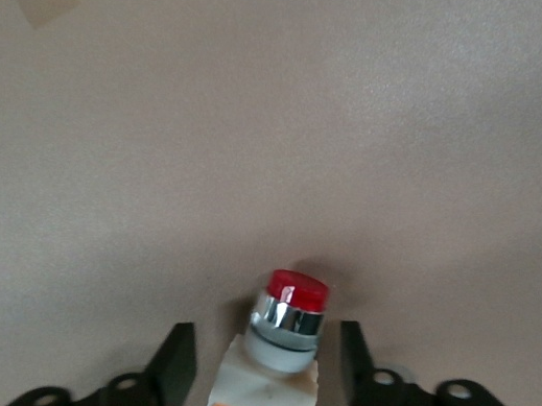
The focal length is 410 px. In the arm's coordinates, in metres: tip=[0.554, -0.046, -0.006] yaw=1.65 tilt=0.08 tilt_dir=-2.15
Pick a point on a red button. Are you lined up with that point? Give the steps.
Red button: at (298, 289)
Where the gripper would land: (268, 342)
Offset right in the image ≈ 0.013 m
Offset up in the image ≈ 0.026 m
Image right, in the arm's axes = (cos(yaw), sin(yaw)) = (cos(1.65), sin(1.65)) = (-0.079, 0.997)
Image up, in the arm's axes = (-sin(yaw), cos(yaw)) = (-0.997, -0.079)
Move = offset right · image right + offset up · image up = 0.013 · (-0.079, 0.997) + 0.026 · (-0.997, -0.079) = (-0.027, 0.011) m
Target = tip + move = (0.554, -0.046) + (-0.027, 0.011) = (0.527, -0.035) m
Length of the move = √((-0.027)² + 0.011²) = 0.029 m
Lined up (within 0.02 m)? 0.029 ≥ 0.02, so no
